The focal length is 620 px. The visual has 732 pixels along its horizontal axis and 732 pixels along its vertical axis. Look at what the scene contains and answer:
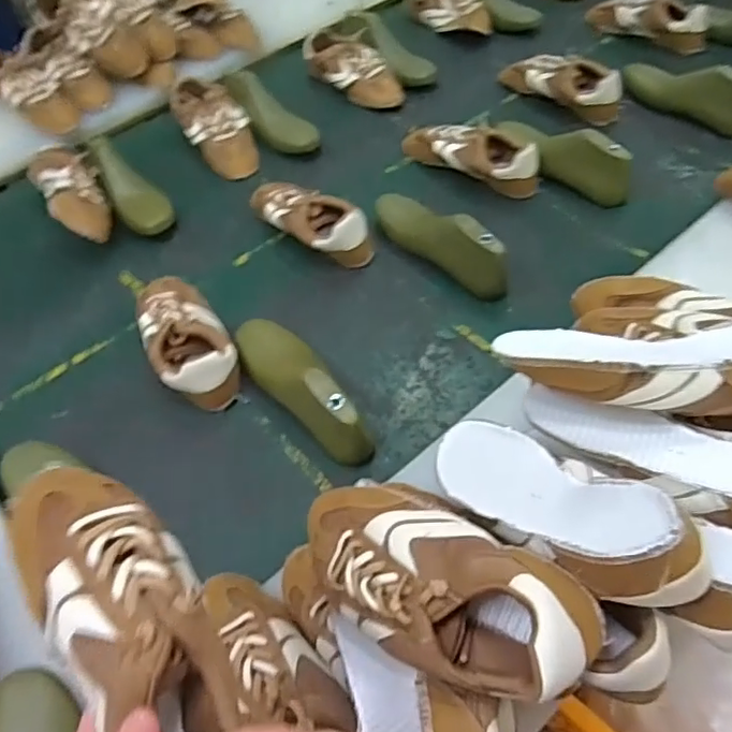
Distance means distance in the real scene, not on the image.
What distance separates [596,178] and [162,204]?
25.18 inches

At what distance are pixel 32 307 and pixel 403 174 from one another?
0.582 m

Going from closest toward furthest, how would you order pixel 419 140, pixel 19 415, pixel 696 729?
1. pixel 696 729
2. pixel 19 415
3. pixel 419 140

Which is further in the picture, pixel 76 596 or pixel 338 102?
pixel 338 102

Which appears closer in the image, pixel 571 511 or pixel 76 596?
pixel 76 596

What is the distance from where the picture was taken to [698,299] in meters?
0.648

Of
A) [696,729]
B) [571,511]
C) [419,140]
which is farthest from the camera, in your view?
[419,140]

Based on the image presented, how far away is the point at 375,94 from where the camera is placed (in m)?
1.094

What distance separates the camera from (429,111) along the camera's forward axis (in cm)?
110.6

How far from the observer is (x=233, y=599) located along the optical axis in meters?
0.529

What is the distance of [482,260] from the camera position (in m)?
0.779

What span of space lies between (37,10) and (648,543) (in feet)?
4.180

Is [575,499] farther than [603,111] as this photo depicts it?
No

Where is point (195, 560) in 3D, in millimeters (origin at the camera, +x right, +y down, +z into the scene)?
(-177, 202, 642)

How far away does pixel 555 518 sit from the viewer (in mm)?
413

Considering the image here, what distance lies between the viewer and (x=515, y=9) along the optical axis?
1.201m

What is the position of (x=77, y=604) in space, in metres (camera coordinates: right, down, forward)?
(-0.142, 0.118, 0.304)

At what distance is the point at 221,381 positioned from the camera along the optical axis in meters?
0.721

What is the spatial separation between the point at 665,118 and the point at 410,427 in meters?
0.724

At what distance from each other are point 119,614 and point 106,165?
31.63 inches

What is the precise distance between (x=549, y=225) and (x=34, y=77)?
35.41 inches

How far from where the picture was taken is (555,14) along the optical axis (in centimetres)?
134.6

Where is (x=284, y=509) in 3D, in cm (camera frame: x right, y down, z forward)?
(-8.8, 15.5, 67.0)
